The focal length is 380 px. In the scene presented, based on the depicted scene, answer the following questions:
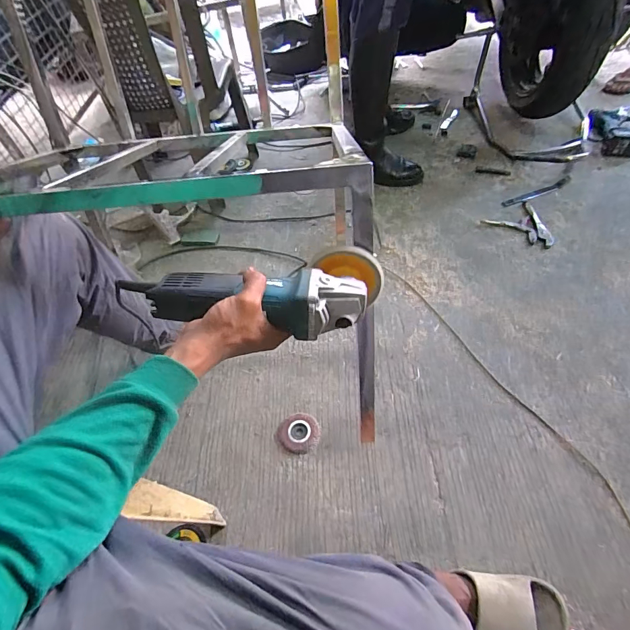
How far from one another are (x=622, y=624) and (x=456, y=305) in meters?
0.71

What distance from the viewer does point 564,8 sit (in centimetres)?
136.5

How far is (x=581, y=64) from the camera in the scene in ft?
4.30

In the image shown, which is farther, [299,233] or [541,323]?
[299,233]

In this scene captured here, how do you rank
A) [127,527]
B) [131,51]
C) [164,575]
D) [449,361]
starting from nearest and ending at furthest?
[164,575] → [127,527] → [449,361] → [131,51]

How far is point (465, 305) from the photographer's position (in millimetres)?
1068

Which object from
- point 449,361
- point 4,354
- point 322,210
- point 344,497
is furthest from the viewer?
point 322,210

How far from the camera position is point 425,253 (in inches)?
47.49

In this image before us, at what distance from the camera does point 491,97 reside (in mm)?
2144

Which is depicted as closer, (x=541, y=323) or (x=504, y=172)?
(x=541, y=323)

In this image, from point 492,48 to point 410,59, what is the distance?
448 millimetres

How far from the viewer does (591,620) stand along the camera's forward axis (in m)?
0.63

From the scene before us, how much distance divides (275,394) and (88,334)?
567mm

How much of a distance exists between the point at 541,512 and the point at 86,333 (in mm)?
1176

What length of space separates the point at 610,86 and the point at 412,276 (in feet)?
5.50

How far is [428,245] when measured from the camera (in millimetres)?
1229

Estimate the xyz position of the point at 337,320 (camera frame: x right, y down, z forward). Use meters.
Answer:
(0.027, 0.006, 0.448)

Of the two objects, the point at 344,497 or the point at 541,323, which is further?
the point at 541,323

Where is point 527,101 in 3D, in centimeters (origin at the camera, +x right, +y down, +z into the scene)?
(85.0, -85.3, 150.9)

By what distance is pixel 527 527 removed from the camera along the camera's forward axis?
28.67 inches

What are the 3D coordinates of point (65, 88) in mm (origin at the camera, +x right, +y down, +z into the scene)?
(-1236, -1126, 1872)

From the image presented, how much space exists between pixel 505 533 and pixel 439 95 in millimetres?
1924

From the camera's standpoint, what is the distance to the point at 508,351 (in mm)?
966
